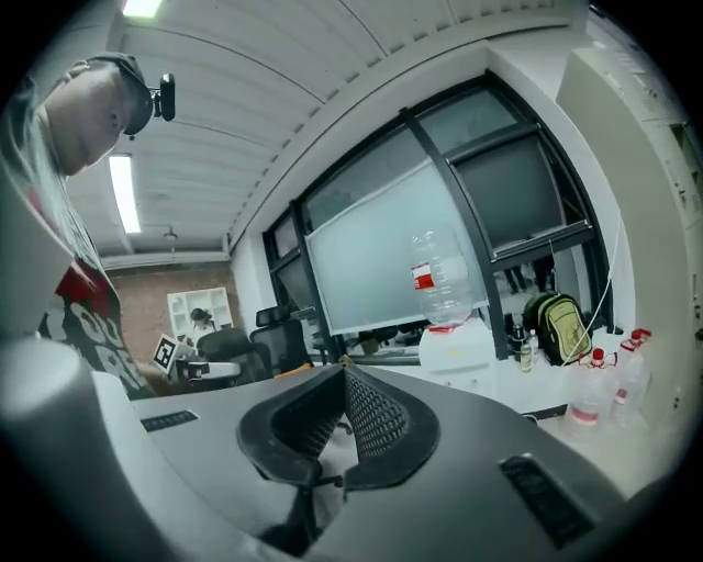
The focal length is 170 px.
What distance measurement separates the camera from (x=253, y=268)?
230.7 cm

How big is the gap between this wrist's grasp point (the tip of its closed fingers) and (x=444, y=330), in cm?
66.9

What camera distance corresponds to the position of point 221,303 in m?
2.428

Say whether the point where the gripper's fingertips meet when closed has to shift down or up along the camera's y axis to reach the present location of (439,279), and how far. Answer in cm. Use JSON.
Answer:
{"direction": "up", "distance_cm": 6.5}

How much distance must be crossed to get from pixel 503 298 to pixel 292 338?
1828mm

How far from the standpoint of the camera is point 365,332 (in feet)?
6.356

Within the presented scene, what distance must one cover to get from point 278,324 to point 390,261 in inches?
48.33

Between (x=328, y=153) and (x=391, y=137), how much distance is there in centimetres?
64.3

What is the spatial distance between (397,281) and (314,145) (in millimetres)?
1557

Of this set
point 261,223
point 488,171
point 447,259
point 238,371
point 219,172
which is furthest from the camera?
point 261,223

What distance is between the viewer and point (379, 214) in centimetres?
143.0

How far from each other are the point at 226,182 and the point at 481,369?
9.192 ft

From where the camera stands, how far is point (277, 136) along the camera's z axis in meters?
1.295

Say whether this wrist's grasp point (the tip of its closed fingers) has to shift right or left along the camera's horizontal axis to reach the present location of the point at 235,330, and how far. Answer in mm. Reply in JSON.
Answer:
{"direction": "left", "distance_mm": 678}

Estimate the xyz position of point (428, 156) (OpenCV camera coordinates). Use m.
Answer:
(0.629, -1.011, 1.062)

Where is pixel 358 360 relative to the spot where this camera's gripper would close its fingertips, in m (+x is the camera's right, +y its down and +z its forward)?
(0.098, 0.805, 1.607)

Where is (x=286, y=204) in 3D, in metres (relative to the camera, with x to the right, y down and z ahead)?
(-0.888, -1.079, 2.085)

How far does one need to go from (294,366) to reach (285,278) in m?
1.409

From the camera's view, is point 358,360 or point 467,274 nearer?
point 467,274

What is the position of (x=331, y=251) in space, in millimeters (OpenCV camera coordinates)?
(-212, -339, 1805)

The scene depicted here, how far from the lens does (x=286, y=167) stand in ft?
5.113

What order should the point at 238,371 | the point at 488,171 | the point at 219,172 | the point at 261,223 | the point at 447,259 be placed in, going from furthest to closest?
the point at 261,223, the point at 219,172, the point at 488,171, the point at 447,259, the point at 238,371

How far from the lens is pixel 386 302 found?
4.887 ft

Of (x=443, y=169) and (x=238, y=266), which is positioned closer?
(x=443, y=169)

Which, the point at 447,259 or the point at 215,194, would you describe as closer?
the point at 447,259

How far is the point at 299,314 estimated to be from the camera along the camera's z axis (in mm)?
2171

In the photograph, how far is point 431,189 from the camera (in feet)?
3.751
